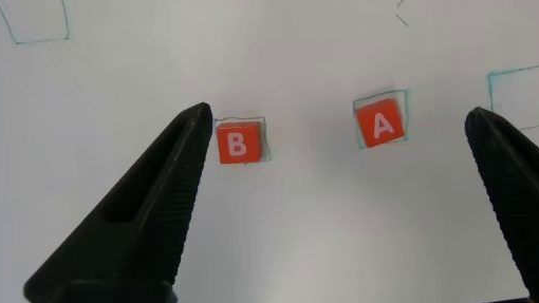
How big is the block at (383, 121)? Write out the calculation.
Actual size ≈ 3.1 cm
Opposite edges: (359, 129), (400, 116)
Size in the image = √((400 − 359)² + (129 − 116)²) = 43 px
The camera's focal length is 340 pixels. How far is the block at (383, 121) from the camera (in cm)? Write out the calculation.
Distance = focal length × actual size ÷ size in the image = 340 × 3.1 ÷ 43 = 24.5 cm
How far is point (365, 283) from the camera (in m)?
0.300
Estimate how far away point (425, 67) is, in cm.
26.0
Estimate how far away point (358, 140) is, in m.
0.272
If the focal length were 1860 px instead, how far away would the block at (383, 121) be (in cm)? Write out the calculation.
Distance = focal length × actual size ÷ size in the image = 1860 × 3.1 ÷ 43 = 134.1 cm
